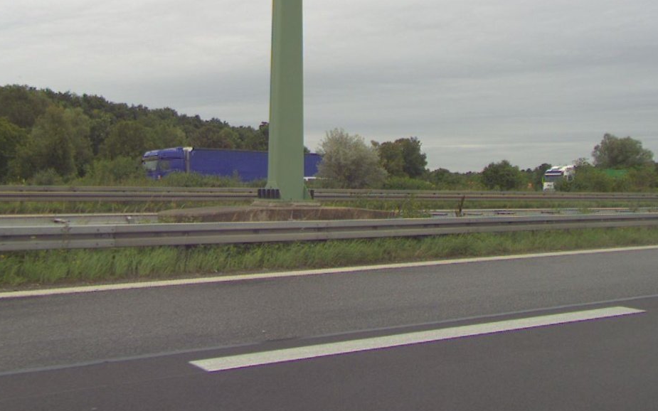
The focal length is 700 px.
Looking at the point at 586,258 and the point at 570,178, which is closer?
the point at 586,258

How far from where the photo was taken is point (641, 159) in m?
62.5

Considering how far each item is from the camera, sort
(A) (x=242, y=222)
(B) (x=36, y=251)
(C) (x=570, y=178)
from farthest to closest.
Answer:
(C) (x=570, y=178) > (A) (x=242, y=222) > (B) (x=36, y=251)

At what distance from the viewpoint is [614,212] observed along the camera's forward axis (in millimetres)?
18900

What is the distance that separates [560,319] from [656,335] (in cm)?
87

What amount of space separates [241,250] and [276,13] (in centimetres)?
426

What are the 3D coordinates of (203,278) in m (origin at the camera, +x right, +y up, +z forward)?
(-1.75, -0.98, 9.66)

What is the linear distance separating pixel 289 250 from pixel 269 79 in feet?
10.3

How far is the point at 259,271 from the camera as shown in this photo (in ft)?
31.9

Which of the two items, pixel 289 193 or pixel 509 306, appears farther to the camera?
pixel 289 193

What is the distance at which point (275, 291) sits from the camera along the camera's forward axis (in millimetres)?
8364

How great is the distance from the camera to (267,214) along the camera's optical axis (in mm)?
11307

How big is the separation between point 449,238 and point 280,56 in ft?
15.2

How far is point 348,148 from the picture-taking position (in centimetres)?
3742

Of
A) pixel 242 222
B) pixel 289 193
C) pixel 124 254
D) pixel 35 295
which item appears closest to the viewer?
pixel 35 295

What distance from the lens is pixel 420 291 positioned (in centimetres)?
901

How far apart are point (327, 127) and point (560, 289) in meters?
29.2

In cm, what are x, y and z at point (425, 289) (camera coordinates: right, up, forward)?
(115, -100, 913)

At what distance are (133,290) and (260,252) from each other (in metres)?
3.15

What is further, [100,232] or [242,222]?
[242,222]

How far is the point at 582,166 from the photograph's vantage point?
184ft

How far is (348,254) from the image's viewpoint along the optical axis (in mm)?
12130

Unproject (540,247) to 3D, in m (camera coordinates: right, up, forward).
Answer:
(4.08, -0.79, 14.91)
